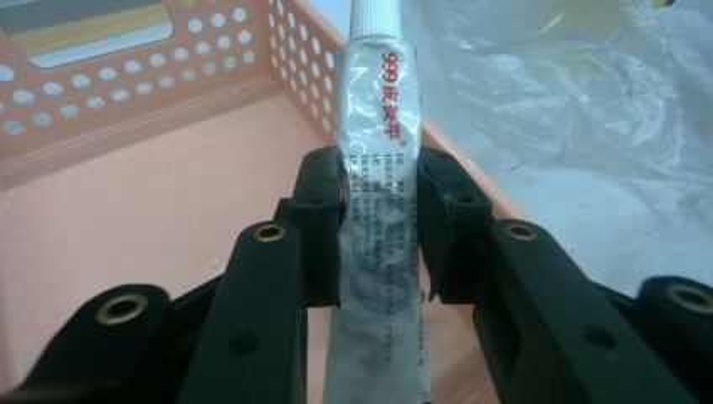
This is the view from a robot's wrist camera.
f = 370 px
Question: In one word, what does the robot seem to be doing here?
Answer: Grasping

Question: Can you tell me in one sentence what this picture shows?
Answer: A black gripper holds a white tube with printed writing over a pink plastic basket with round holes in its sides, with clear plastic lying on a pale surface beside it.

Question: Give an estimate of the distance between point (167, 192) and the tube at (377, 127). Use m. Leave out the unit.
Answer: 0.184

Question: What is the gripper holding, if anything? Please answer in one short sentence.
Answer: It is holding a white tube with red and dark printed writing.

